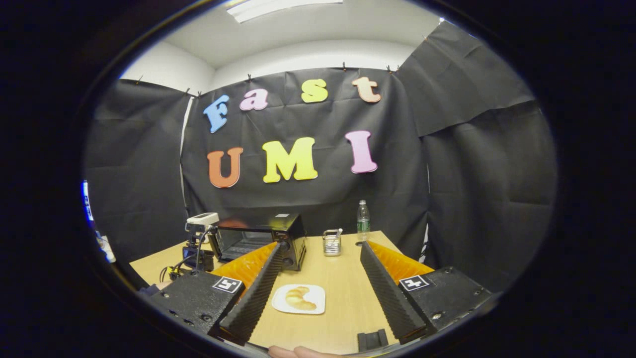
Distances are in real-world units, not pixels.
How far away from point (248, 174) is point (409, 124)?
118.5 cm

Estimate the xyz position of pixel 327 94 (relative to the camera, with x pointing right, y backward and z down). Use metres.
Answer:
(0.054, -1.046, -0.755)

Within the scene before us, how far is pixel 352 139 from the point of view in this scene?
0.972 m

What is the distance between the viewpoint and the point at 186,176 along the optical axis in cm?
101.2

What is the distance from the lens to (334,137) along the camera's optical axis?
3.327 ft

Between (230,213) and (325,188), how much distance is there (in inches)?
27.63

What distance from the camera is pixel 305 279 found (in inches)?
16.71

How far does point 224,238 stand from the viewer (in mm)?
523

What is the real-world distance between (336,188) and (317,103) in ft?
2.323

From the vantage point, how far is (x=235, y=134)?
1.056m

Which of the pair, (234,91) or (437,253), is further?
(234,91)

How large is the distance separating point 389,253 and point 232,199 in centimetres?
112.2

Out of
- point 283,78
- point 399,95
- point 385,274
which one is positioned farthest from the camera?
point 283,78

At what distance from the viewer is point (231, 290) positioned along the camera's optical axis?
5.6 cm

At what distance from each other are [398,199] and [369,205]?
7.37 inches

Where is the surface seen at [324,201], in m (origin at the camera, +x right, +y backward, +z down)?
(0.028, -0.958, 0.130)

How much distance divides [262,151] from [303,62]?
1095mm

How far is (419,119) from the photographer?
84.9 cm

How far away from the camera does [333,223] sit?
950 mm

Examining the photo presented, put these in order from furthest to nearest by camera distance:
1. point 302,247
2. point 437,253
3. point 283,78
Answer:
point 283,78 > point 437,253 > point 302,247

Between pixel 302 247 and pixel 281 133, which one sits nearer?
pixel 302 247

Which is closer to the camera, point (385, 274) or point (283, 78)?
point (385, 274)

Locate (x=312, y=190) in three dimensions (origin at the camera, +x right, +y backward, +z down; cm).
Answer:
(-4.5, -98.3, 5.3)
